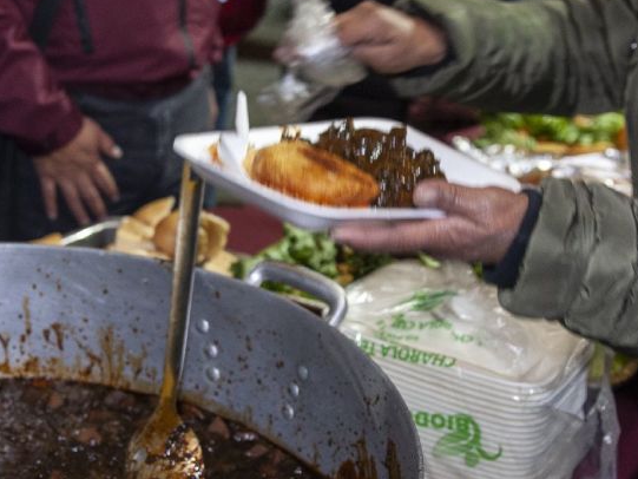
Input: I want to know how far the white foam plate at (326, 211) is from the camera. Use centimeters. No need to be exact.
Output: 99 centimeters.
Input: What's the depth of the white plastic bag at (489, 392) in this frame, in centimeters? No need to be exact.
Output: 109 centimeters.
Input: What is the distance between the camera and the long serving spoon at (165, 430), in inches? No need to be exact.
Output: 45 inches.
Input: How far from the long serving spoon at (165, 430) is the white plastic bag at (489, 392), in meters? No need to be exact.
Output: 0.24 meters.
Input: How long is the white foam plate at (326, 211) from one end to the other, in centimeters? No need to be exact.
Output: 24 centimeters.
